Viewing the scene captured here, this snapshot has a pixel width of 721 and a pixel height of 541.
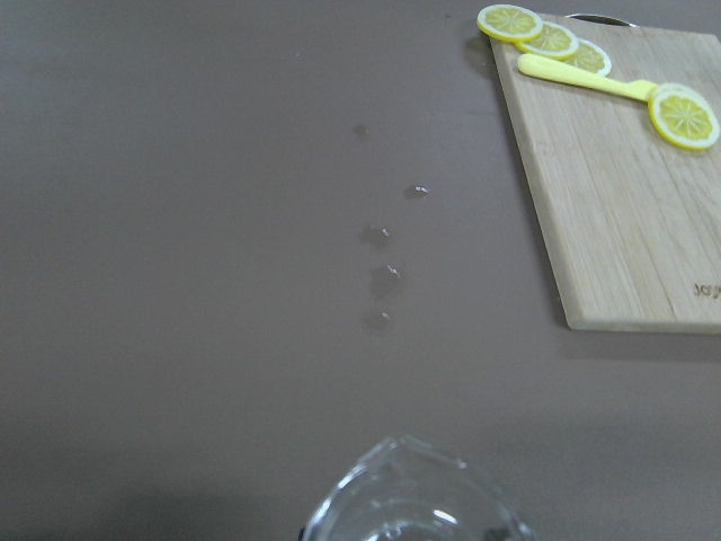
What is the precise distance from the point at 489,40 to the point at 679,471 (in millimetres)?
387

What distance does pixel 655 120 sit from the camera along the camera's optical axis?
0.416 metres

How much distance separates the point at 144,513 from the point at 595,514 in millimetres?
223

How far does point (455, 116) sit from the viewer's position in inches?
16.59

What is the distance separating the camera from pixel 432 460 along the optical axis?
27.0 centimetres

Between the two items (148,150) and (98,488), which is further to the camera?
(148,150)

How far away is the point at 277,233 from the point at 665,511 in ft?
0.883

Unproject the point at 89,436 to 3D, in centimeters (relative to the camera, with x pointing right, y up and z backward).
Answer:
(-13.2, -8.2, -25.3)

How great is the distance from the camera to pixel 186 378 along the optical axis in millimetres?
275

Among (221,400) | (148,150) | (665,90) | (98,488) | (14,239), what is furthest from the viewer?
(665,90)

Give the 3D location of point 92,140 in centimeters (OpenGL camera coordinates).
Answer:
(-18.2, 8.7, -35.2)

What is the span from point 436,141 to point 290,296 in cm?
17.8

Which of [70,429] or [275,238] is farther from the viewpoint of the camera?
[275,238]

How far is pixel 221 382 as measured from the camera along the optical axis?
0.277 m

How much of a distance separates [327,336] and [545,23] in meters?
0.368

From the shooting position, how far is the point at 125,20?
426 mm

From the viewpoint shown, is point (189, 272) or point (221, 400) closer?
point (221, 400)

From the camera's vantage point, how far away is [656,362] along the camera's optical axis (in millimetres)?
324

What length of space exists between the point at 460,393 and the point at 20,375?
23.1cm

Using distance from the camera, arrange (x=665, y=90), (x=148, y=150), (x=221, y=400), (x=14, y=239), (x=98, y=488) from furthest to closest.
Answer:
(x=665, y=90), (x=148, y=150), (x=14, y=239), (x=221, y=400), (x=98, y=488)

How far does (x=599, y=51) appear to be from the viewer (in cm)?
46.5

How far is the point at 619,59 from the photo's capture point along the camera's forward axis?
1.546 ft

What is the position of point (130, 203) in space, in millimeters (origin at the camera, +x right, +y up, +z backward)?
(-146, 41, -329)
